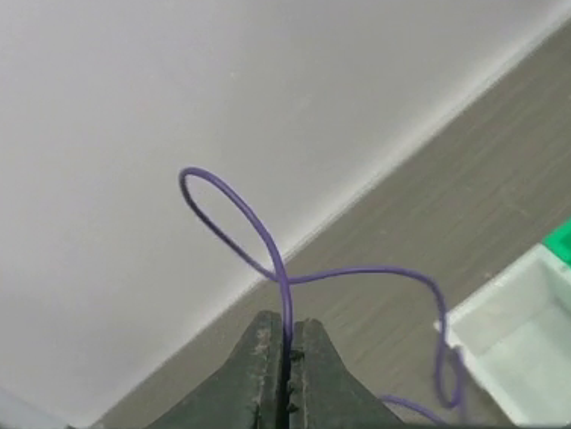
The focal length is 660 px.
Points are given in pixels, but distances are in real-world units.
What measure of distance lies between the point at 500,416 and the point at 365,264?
0.241 meters

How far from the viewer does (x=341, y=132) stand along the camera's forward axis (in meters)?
0.794

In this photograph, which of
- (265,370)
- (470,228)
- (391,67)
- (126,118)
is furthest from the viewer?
(391,67)

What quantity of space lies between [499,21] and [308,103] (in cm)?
27.2

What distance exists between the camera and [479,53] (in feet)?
2.714

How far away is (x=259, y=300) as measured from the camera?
81.2 cm

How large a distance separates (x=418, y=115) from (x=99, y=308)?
0.457 m

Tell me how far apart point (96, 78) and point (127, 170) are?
0.345 feet

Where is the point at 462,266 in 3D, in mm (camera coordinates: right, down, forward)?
(189, 55, 693)

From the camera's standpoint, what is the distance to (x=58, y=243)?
0.702m

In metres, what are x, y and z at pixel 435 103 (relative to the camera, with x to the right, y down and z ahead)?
(0.190, -0.139, 0.834)

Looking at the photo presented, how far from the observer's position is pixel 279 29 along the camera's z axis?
696mm

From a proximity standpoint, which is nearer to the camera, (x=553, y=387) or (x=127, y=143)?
(x=553, y=387)

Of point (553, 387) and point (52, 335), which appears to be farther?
point (52, 335)

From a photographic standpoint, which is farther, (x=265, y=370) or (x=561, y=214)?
(x=561, y=214)

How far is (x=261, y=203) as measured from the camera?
2.602ft

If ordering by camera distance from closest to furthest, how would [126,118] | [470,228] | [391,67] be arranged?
1. [126,118]
2. [470,228]
3. [391,67]

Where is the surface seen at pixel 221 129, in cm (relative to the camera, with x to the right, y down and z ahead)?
(-6.9, -9.2, 72.2)

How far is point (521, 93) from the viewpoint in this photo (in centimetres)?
79.9

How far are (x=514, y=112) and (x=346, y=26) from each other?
231mm

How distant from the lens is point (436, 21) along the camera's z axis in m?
0.778

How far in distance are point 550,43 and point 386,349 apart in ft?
1.457

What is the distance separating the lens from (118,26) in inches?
24.54
